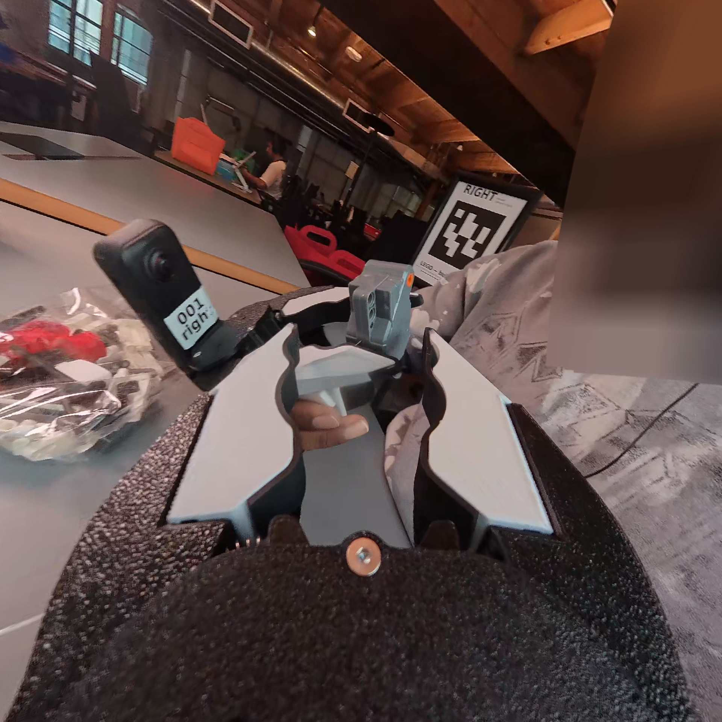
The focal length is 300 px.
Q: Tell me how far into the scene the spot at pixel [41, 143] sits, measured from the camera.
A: About 0.76 meters from the camera.
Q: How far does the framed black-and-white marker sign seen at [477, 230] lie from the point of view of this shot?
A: It's roughly 0.76 meters from the lens.
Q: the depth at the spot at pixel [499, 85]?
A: Looks like 3.48 meters.
